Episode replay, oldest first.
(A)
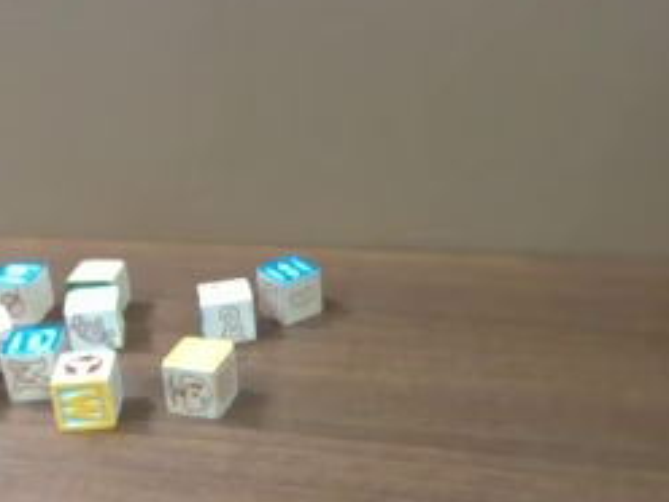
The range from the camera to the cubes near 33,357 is 464 mm.
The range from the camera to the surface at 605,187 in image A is 598 mm.
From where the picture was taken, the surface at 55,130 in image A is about 663 mm away.
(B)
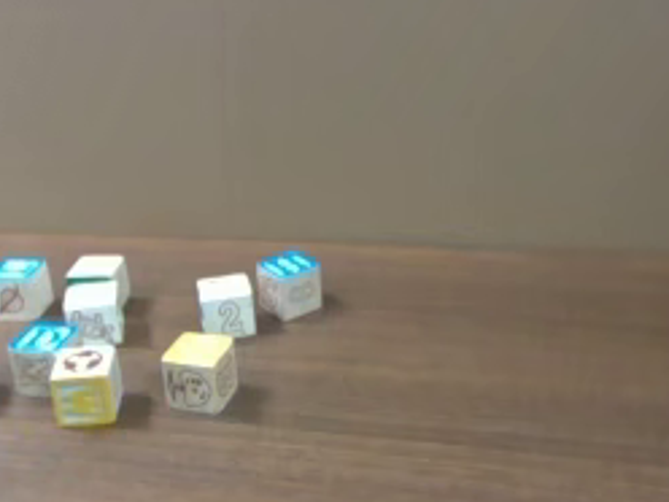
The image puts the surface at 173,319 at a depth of 550 mm.
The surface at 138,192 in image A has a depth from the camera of 672 mm.
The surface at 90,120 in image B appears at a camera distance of 654 mm.
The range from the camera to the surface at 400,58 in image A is 590 mm.
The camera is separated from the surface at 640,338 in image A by 505 mm.
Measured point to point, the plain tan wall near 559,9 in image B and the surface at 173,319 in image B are 312 mm apart.
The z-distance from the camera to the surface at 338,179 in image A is 636 mm.
